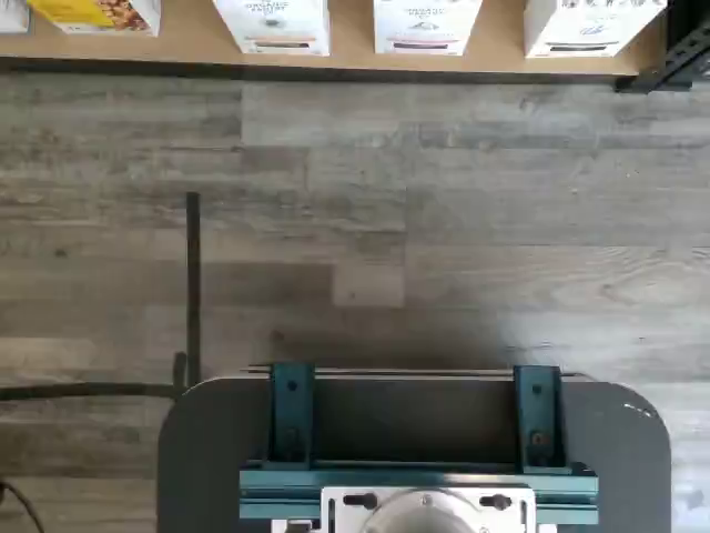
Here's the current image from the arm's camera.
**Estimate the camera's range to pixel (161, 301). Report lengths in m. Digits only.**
0.998

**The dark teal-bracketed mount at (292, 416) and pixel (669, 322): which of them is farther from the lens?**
pixel (669, 322)

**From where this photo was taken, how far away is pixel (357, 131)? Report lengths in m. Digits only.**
0.995

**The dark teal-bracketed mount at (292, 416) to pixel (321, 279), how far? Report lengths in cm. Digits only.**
38.1

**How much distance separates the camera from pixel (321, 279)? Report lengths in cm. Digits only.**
99.1

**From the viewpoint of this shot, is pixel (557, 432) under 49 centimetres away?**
no

